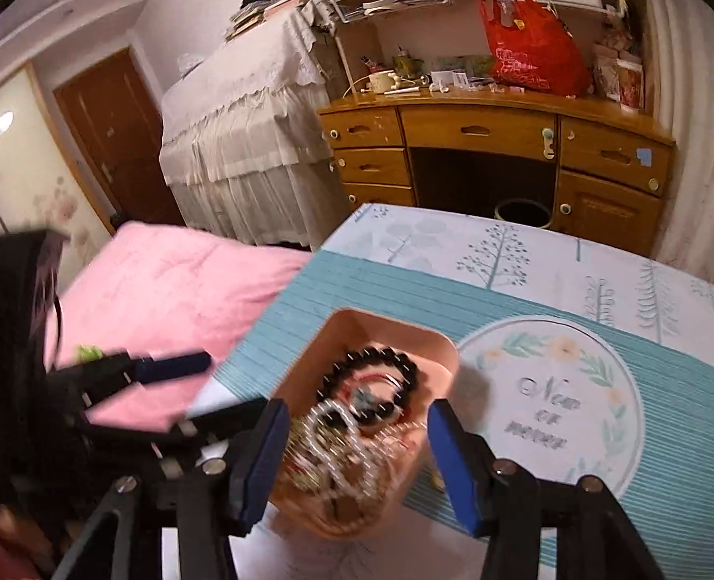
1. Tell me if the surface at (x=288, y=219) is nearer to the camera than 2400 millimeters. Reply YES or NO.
YES
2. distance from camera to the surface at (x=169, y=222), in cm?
284.6 centimeters
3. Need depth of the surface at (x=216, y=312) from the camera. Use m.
0.625 meters
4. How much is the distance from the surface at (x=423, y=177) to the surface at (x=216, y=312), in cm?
84.5 centimeters
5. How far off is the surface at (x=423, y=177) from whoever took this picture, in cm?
109.0 centimeters
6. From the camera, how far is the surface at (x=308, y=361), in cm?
26.7 centimeters
